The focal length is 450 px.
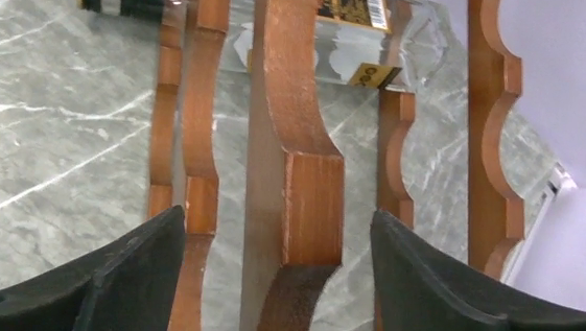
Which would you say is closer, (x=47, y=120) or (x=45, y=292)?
(x=45, y=292)

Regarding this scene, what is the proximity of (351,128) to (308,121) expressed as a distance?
0.311m

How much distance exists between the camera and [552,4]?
1.337 ft

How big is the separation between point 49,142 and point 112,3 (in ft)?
0.348

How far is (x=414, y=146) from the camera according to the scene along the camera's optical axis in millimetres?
451

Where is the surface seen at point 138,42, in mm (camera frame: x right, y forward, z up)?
(-119, 348, 95)

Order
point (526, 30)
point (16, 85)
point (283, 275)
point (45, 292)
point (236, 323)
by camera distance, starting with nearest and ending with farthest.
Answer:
point (45, 292)
point (283, 275)
point (16, 85)
point (236, 323)
point (526, 30)

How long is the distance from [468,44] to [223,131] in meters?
0.199

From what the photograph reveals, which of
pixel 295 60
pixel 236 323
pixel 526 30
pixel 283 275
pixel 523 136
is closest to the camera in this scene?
pixel 283 275

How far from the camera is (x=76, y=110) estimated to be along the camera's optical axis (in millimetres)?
326

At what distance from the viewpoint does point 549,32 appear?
429mm

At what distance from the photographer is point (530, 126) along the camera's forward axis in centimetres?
53.0

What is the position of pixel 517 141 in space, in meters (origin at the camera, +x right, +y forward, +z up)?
(0.259, 0.519, 0.028)

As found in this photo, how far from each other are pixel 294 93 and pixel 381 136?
12.33 inches

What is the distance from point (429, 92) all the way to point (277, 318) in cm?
39.2

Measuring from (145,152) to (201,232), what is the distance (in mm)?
159

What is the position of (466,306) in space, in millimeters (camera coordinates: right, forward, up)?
(28, 73, -23)

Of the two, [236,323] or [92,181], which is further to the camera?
[236,323]

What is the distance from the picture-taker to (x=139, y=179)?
34.1cm

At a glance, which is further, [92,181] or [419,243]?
[92,181]

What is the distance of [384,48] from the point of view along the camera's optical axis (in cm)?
34.1

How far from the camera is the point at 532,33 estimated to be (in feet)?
1.446

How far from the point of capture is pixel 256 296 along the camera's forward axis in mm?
120
